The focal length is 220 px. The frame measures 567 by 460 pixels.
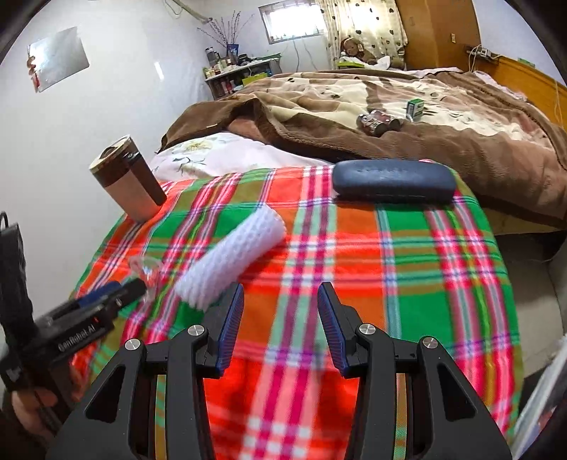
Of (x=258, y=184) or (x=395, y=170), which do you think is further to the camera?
(x=258, y=184)

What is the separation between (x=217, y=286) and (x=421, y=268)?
0.166 m

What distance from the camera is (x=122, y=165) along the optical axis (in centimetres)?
24.3

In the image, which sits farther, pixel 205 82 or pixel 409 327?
pixel 205 82

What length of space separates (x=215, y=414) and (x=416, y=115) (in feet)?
2.495

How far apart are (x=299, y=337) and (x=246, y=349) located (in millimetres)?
40

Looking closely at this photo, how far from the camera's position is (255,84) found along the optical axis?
1.172 metres

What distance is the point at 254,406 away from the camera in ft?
0.377

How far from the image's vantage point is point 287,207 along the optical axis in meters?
0.242

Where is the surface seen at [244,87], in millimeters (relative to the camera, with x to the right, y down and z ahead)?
(-210, -939, 1152)

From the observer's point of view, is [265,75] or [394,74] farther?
[265,75]

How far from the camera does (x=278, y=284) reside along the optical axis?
0.179 meters

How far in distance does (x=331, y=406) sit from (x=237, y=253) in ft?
0.442

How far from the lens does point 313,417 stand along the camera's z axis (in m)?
0.102

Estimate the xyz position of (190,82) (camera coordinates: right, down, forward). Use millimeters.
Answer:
(-795, -1406, 1533)

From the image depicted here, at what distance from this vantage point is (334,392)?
11.0 cm

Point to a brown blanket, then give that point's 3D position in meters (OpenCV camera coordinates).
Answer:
(422, 144), at (0.313, -0.196, 0.366)

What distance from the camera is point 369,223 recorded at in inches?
7.75
